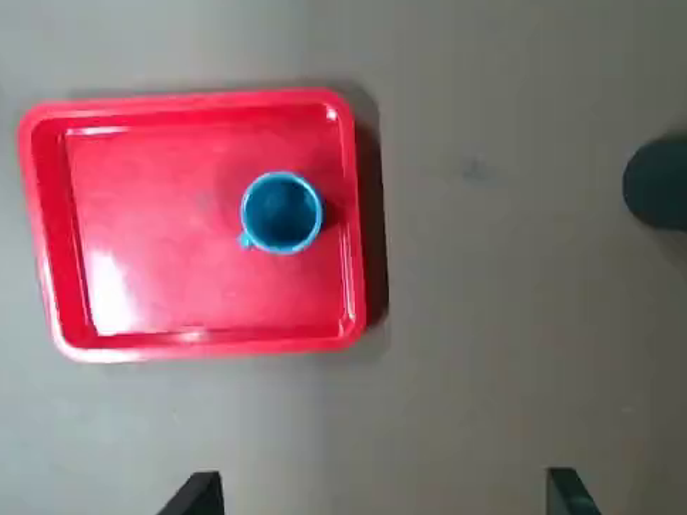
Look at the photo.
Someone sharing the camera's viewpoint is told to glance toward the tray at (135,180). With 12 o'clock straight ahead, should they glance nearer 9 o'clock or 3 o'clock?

9 o'clock

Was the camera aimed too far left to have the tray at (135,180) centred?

no

